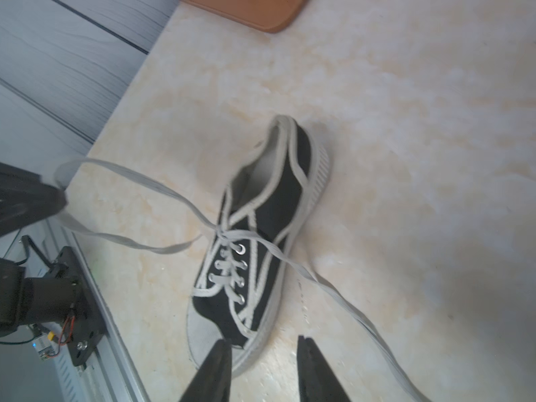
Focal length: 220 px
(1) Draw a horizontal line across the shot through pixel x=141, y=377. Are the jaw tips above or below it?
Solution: In the shot, the jaw tips are above pixel x=141, y=377.
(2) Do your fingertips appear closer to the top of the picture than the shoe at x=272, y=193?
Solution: No.
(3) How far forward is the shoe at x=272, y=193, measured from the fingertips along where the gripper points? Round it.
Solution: Looks like 4 in.
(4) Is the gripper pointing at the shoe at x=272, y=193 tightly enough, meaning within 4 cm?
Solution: Yes.
